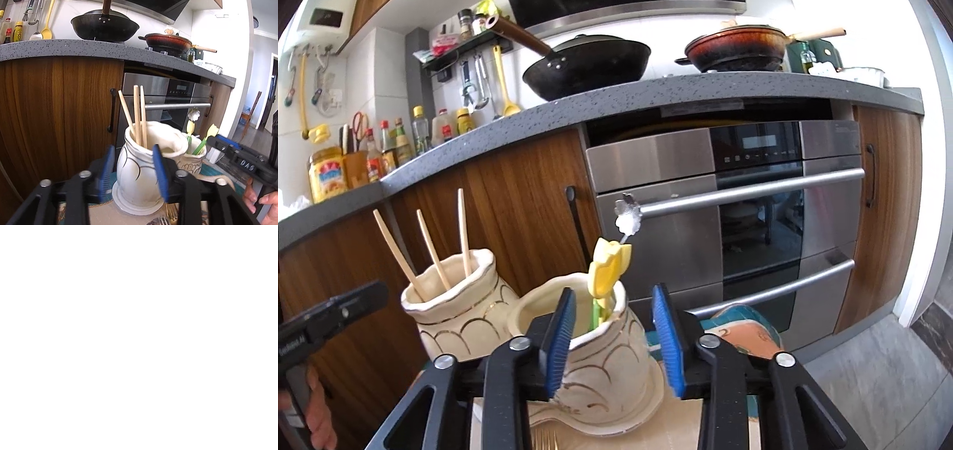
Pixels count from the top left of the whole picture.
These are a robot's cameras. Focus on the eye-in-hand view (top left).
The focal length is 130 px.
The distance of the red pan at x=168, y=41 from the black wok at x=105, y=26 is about 40 centimeters.
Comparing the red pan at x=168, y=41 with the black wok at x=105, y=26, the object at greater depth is the red pan.
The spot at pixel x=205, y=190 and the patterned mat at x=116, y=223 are 19 centimeters apart.
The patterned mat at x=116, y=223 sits 17 centimeters from the camera.
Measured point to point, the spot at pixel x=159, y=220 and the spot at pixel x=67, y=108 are 37 centimeters apart.
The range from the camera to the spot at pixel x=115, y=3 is 73 centimeters.
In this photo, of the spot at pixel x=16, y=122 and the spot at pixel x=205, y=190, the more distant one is the spot at pixel x=16, y=122.
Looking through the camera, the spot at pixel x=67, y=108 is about 35 centimeters away.
